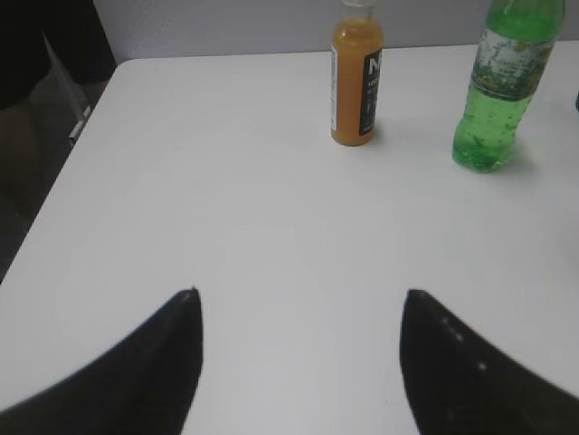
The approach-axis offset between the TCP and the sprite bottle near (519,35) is 27.2 centimetres.
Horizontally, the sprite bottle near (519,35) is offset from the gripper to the right.
